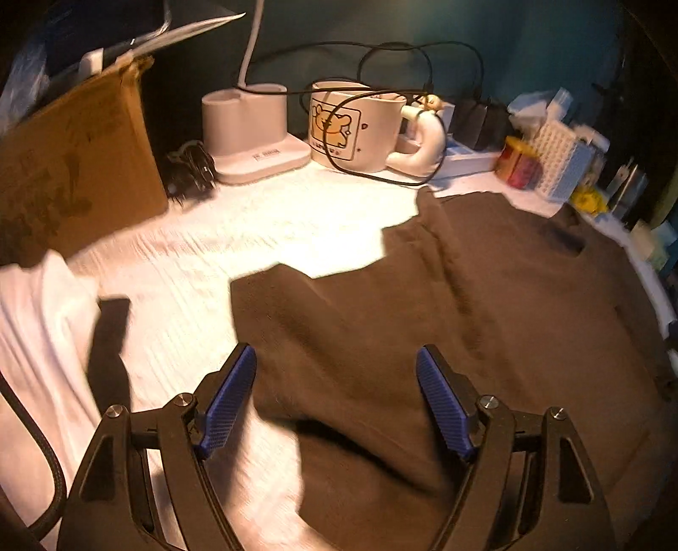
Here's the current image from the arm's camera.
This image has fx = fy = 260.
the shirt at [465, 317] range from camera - 13.4 centimeters.
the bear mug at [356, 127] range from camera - 20.6 centimeters.
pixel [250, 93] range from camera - 19.1 centimeters.
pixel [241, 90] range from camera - 19.0 centimeters.
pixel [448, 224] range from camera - 16.3 centimeters.
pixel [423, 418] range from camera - 9.9 centimeters.
